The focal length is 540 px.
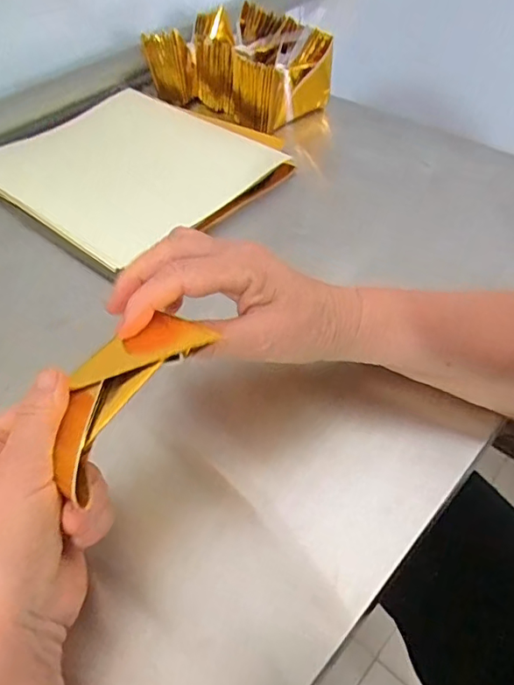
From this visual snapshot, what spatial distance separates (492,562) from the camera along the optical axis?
1.521 feet

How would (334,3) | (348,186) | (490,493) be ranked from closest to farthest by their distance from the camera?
(490,493)
(348,186)
(334,3)

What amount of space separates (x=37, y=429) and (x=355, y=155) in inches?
16.94

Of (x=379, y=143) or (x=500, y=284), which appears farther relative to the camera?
(x=379, y=143)

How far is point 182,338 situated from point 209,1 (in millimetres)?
783

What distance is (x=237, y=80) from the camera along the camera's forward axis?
569 mm

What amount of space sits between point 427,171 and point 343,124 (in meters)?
0.138

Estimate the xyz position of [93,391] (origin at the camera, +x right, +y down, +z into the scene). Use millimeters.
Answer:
(-85, 26, 277)

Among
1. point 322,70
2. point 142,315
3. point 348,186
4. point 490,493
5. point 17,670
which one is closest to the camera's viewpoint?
point 17,670

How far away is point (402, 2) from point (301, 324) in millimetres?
645

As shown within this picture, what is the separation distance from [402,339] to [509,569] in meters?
0.270

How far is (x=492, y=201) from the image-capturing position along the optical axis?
0.496m

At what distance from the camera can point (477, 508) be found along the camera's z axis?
471mm

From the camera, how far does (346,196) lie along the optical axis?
0.520 meters

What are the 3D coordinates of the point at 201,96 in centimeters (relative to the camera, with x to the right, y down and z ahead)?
(-6.5, -28.8, 64.1)

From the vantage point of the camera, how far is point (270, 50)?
0.610m

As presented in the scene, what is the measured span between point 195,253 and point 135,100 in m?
0.402

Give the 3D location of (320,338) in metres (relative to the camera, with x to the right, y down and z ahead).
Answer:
(0.036, -0.002, 0.312)

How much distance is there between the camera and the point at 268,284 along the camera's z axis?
301mm

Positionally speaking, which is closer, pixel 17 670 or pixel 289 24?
pixel 17 670

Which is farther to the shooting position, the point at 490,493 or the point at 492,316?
the point at 490,493

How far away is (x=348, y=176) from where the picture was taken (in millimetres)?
534

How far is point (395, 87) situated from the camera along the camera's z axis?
3.132ft
